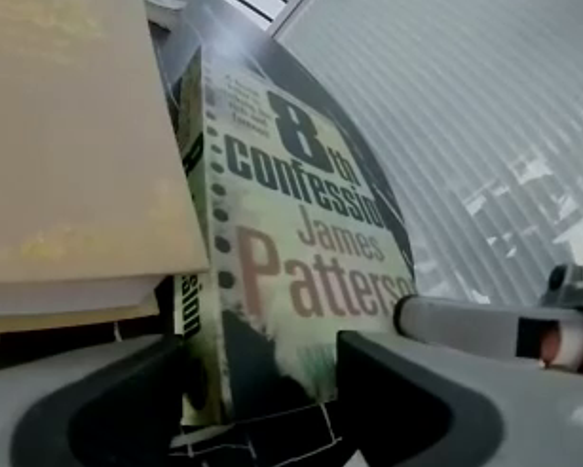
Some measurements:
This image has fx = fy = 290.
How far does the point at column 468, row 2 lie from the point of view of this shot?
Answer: 402mm.
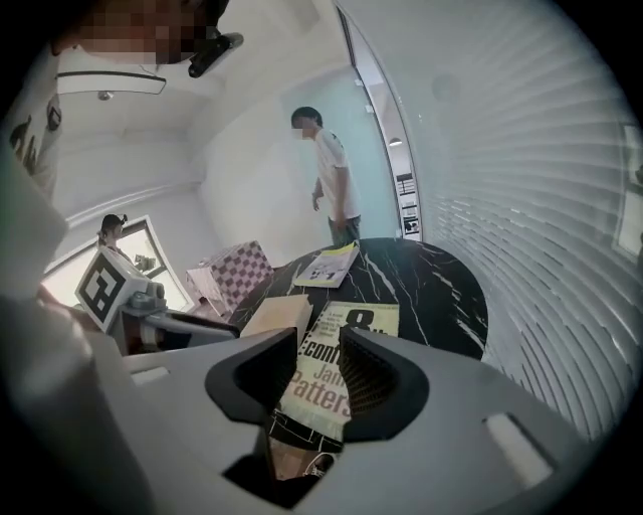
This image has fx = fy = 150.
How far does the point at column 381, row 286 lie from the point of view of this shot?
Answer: 401mm.
